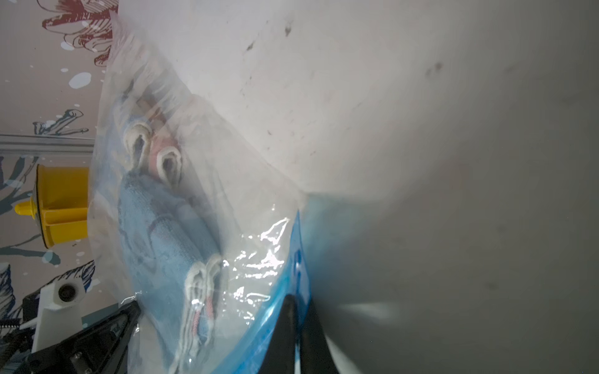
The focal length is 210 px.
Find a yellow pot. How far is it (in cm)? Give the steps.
Pixel: (61, 207)
Endpoints: (50, 247), (52, 167)
Span in the image = √((52 - 50)² + (247 - 167)²) = 80 px
Real span ≈ 16.0 cm
Depth = focal length × real span / span in the image = 210 × 16.0 / 80 = 42.0 cm
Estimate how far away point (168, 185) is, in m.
0.171
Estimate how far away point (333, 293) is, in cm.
8.8
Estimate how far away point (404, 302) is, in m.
0.068
